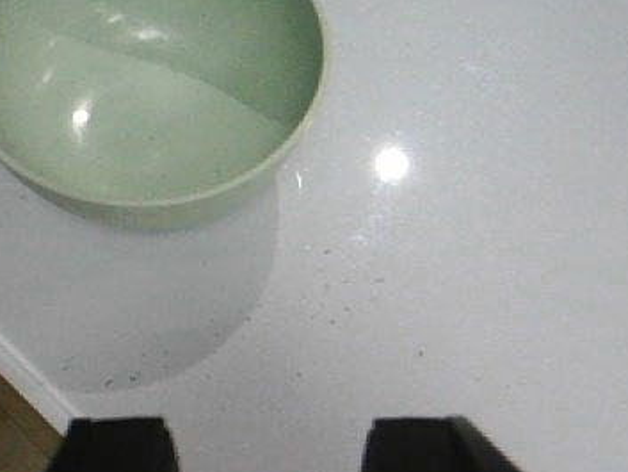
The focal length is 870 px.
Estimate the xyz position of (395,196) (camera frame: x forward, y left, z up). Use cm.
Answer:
(36.5, -3.4, 1.6)

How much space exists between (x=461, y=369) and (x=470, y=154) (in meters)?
0.097

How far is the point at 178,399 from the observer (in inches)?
12.37

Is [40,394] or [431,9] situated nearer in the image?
[40,394]

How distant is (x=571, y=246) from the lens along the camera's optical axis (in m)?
0.363

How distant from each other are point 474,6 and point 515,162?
3.37 inches

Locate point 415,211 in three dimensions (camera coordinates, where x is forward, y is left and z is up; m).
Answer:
(0.363, -0.041, 0.010)

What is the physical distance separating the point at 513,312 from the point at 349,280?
0.064 metres

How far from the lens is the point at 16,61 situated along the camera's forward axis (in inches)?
12.95

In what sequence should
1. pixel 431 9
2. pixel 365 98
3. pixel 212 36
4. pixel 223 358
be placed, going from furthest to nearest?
pixel 431 9 → pixel 365 98 → pixel 212 36 → pixel 223 358

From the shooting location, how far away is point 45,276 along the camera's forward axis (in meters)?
0.329

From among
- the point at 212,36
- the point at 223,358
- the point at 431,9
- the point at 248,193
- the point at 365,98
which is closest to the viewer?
the point at 248,193

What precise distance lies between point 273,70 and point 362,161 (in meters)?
0.054

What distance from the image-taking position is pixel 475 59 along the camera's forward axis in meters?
0.403

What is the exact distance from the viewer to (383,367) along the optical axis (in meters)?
0.330

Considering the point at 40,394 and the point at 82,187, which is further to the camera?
the point at 82,187

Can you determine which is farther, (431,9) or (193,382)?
(431,9)

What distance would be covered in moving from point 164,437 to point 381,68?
308mm

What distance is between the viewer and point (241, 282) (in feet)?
1.110

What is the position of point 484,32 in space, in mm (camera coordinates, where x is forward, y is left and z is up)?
(410, -78, 93)

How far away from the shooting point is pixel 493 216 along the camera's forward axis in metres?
0.366

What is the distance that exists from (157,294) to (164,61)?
10.0 centimetres

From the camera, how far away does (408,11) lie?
411 mm
